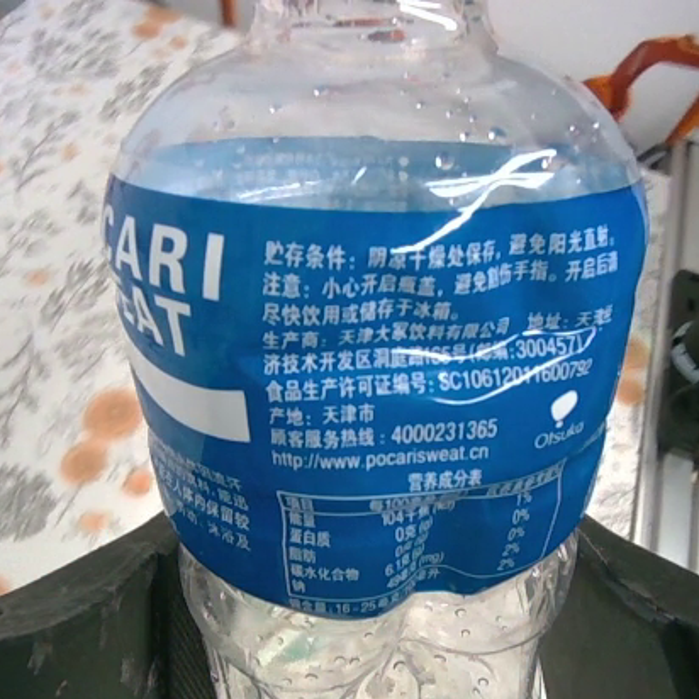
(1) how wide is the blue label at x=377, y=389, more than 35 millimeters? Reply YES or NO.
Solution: YES
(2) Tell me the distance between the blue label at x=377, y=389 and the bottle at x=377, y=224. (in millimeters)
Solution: 15 millimeters
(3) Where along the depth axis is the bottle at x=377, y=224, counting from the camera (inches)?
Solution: 2.2 inches
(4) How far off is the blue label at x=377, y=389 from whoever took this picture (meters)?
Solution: 0.061 meters
